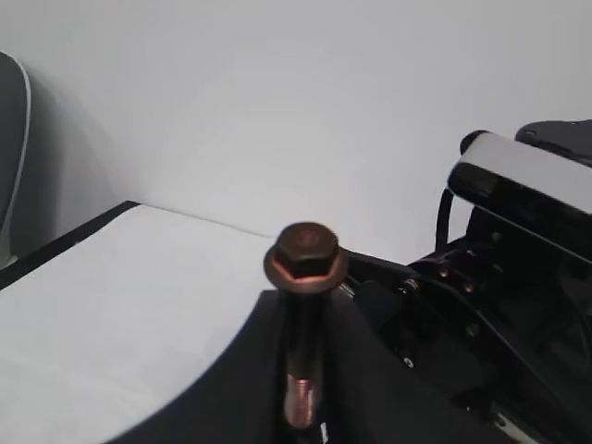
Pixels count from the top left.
Input: Distance of the bolt located at (305, 258) from the lens? A rough figure will do.
Output: 10 cm
Input: Distance of point (198, 37) from the lens? A rough figure will do.
Output: 69 cm
Input: Distance of point (192, 18) from the lens? A rough figure will do.
Output: 68 cm
Input: Distance of point (336, 166) from the lens? A rough figure will do.
Output: 70 cm
Input: Distance of point (219, 42) from the lens? A rough figure will do.
Output: 68 cm
